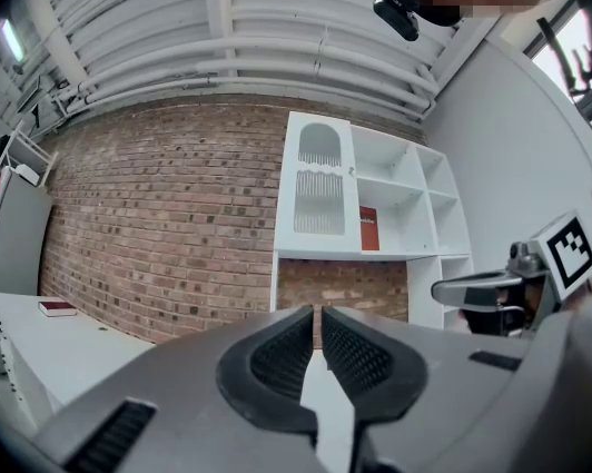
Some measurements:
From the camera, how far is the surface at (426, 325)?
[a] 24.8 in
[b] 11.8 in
a
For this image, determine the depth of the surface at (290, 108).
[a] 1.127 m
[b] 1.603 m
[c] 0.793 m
a
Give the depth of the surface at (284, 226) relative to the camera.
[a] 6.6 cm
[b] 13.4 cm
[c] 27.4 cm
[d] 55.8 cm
d
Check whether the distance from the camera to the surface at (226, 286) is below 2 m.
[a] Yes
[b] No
a
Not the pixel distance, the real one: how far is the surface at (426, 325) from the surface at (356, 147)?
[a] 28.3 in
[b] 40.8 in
b
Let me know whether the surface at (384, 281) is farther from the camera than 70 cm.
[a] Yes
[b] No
a
